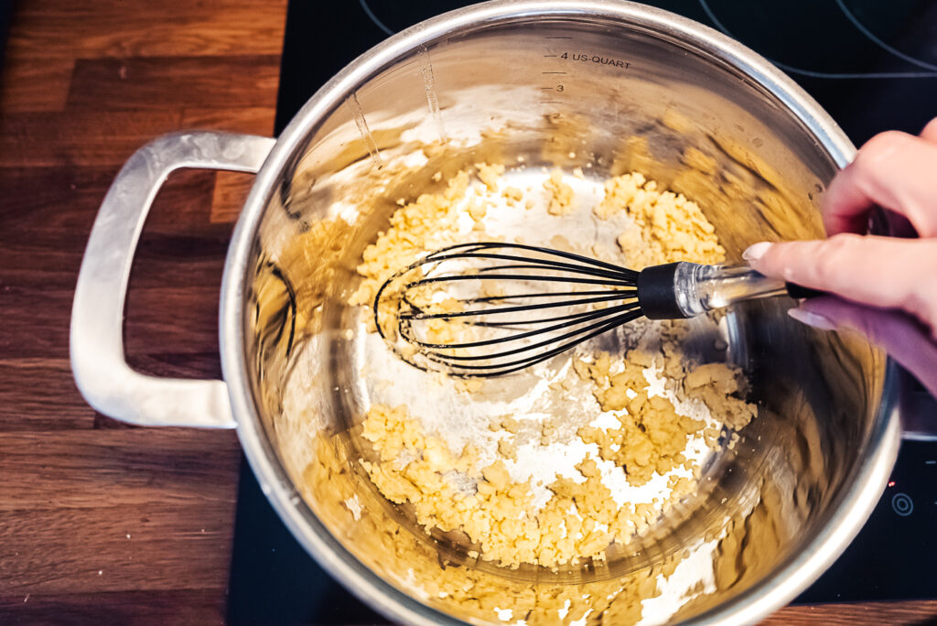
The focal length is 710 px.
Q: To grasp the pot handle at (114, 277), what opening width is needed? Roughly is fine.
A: Roughly 7 centimeters.
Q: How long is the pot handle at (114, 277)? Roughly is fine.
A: I'd put the pot handle at (114, 277) at 10 centimeters.
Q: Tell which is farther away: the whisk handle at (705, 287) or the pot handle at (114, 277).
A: Farther: the whisk handle
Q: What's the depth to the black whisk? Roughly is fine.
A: Depth: 37 centimeters.
